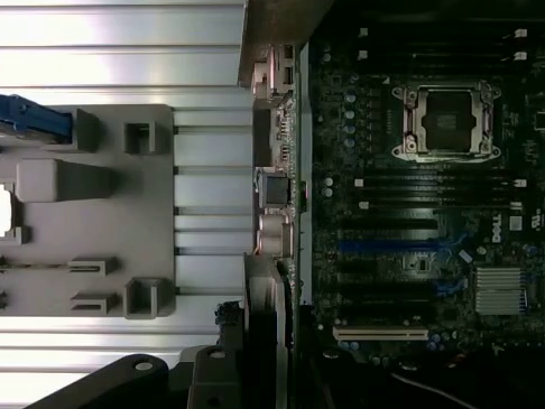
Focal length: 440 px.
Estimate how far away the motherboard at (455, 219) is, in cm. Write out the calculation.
Real span ≈ 30.7 cm
Endpoints: (455, 24), (455, 350)
Apparent span = 350 - 24 = 326 px
Depth = focal length × real span / apparent span = 440 × 30.7 / 326 = 41.4 cm
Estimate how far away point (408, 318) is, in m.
0.415
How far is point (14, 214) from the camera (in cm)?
42.3
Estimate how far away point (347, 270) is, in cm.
41.6
